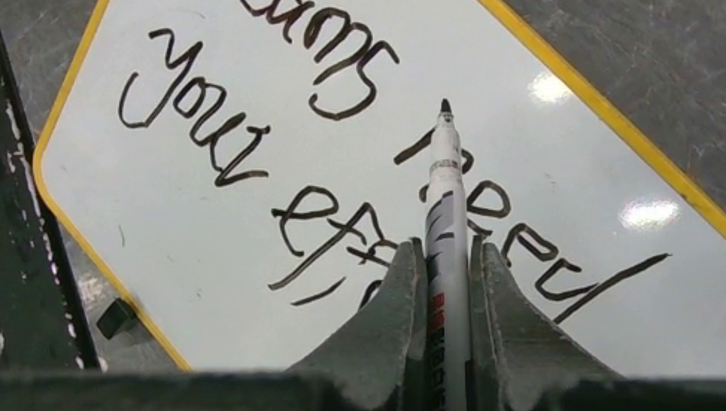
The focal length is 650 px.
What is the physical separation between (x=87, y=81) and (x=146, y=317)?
0.138 m

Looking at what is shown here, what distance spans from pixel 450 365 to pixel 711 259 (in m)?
0.166

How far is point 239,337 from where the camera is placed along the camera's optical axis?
0.363 m

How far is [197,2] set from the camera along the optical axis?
32.1 cm

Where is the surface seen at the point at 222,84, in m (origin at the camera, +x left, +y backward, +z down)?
(0.066, -0.326, -0.059)

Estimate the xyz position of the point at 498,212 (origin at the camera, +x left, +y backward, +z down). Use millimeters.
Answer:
(-57, -262, 3)

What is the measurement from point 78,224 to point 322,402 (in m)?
0.414

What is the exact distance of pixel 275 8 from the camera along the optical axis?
0.975 feet

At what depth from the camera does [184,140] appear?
34.9 centimetres

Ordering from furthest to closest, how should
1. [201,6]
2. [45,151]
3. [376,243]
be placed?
[45,151], [201,6], [376,243]

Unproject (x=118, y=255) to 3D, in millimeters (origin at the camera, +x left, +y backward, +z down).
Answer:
(139, -401, 29)

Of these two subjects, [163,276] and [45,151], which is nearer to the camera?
[163,276]

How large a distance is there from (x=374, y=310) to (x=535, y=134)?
164 mm

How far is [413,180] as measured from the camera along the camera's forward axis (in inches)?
11.01

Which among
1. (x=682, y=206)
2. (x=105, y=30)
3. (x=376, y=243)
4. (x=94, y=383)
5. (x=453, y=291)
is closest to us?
(x=94, y=383)

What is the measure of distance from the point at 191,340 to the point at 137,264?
54 mm

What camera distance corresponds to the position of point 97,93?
37.6cm

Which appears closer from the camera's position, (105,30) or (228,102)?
(228,102)

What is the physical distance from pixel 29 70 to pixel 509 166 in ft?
1.206

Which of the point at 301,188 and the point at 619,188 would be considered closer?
the point at 619,188

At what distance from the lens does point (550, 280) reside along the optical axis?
0.847ft

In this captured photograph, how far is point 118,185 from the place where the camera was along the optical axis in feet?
1.266

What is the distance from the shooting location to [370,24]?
27.2 centimetres
